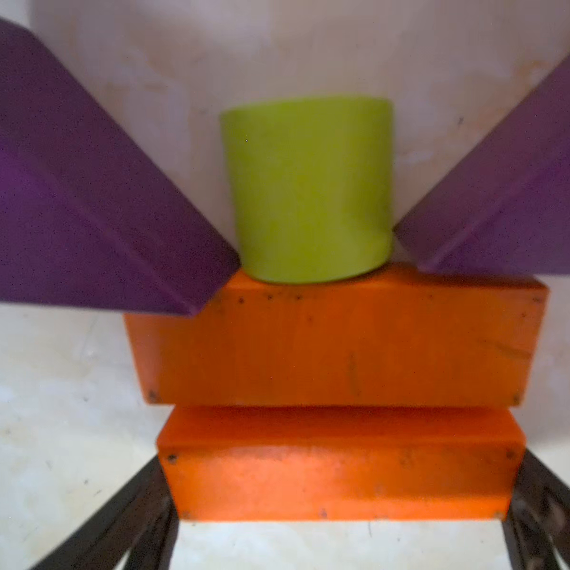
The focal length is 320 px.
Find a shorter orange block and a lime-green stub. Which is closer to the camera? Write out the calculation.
Shorter orange block: pixel (340, 473), depth: about 7.9 cm
Lime-green stub: pixel (308, 187), depth: about 5.9 cm
Comparison: 5.9 < 7.9
Answer: lime-green stub
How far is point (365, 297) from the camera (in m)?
0.067
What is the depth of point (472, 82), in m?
0.067
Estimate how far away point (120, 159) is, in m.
0.061
